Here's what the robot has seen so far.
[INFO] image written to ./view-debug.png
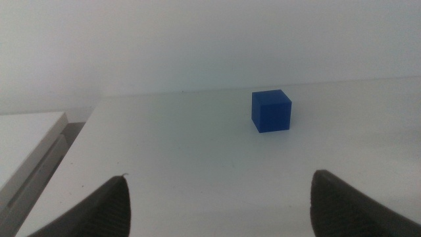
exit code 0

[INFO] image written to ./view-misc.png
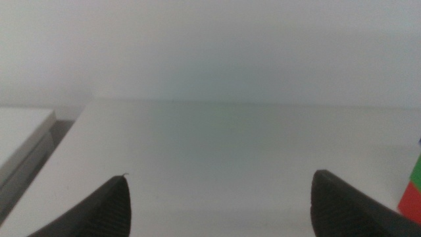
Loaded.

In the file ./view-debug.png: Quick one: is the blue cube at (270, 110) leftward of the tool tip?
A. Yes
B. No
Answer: B. No
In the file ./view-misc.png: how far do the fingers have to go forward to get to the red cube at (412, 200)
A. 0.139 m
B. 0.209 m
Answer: B. 0.209 m
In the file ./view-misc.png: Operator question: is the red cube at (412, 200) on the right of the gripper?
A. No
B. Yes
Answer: B. Yes
